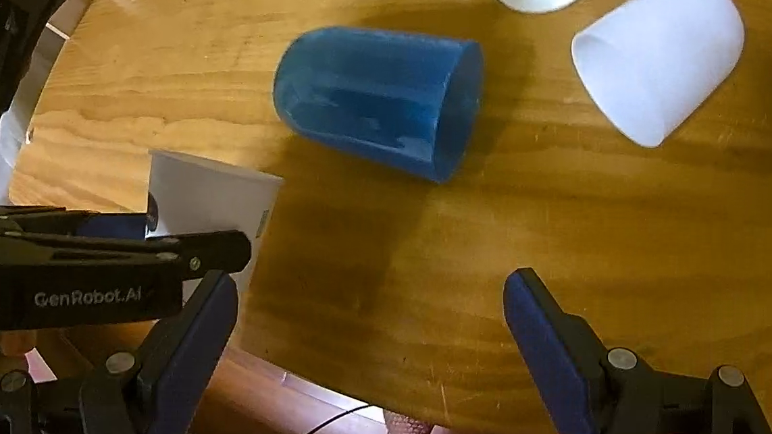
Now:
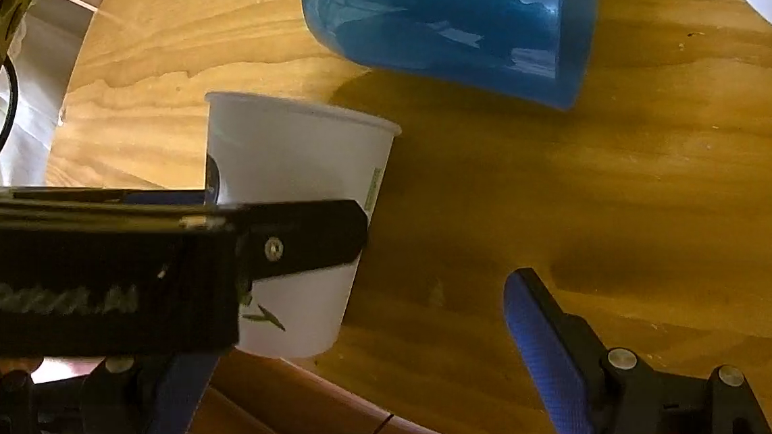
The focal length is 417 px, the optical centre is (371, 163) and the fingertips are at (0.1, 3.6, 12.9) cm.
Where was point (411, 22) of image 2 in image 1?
[346, 117]
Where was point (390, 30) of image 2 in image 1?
[331, 119]
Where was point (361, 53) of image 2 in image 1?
[310, 131]
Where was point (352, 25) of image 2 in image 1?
[306, 114]
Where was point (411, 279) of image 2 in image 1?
[338, 291]
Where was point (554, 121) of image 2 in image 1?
[437, 187]
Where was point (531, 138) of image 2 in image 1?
[421, 197]
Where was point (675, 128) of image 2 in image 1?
[523, 196]
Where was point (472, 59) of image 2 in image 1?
[383, 145]
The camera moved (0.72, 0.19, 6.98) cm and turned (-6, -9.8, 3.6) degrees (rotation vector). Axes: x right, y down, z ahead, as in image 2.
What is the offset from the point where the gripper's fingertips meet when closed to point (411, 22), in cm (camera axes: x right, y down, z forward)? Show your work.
Match in image 1: (346, 117)
Lens distortion: too large to triangulate
Depth ≈ 12.1 cm
Right of the camera ≈ 1.2 cm
Down from the camera ≈ -4.3 cm
Offset = (right, down, depth) - fingertips = (1.2, -4.3, 12.1) - (0.1, 3.6, 12.9) = (1.1, -7.9, -0.8) cm
Would the fingertips close on that exact spot? no
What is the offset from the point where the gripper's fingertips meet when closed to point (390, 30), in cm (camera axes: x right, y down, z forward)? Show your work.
Match in image 1: (331, 119)
Lens distortion: too large to triangulate
Depth ≈ 12.9 cm
Right of the camera ≈ 0.6 cm
Down from the camera ≈ -4.3 cm
Offset = (right, down, depth) - fingertips = (0.6, -4.3, 12.9) - (0.1, 3.6, 12.9) = (0.5, -7.9, 0.0) cm
Would the fingertips close on that exact spot? no
